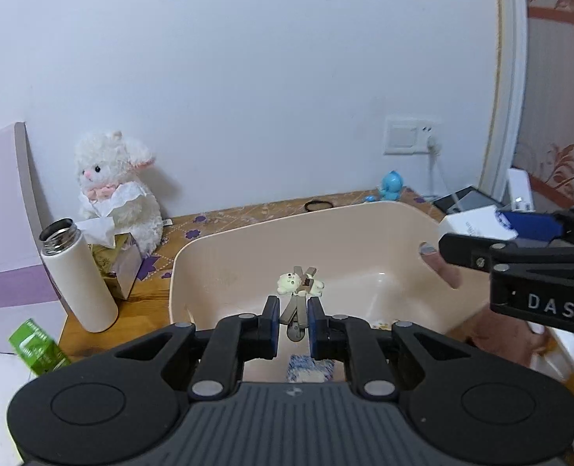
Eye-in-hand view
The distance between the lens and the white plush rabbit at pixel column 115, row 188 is four hundred twenty-eight millimetres.
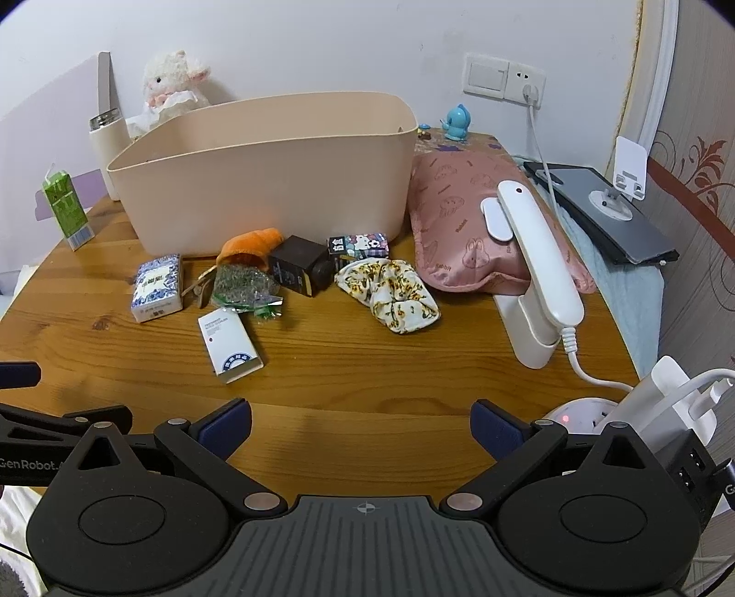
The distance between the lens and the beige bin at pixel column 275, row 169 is two hundred forty-three millimetres.
